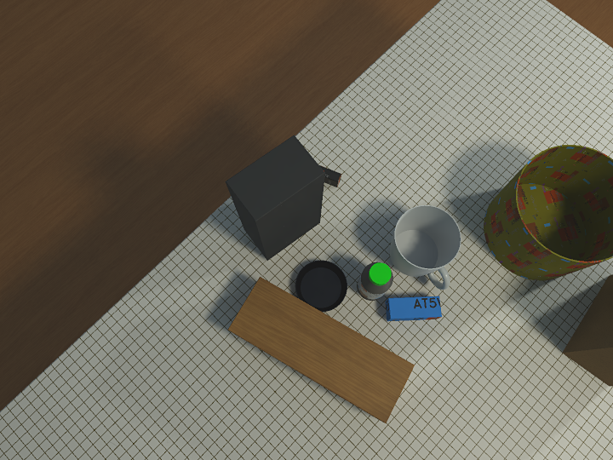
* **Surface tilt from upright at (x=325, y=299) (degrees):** 90
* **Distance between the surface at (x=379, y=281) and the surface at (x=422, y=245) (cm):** 15.1
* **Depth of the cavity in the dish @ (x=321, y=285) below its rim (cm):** 1.5
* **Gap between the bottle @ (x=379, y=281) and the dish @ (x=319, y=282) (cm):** 1.6
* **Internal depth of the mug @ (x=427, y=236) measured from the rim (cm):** 9.4
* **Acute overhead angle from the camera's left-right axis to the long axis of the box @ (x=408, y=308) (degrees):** 2
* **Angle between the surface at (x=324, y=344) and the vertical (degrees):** 90
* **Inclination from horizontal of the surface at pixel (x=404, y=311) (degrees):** 0
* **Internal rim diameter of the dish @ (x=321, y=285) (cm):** 7.8
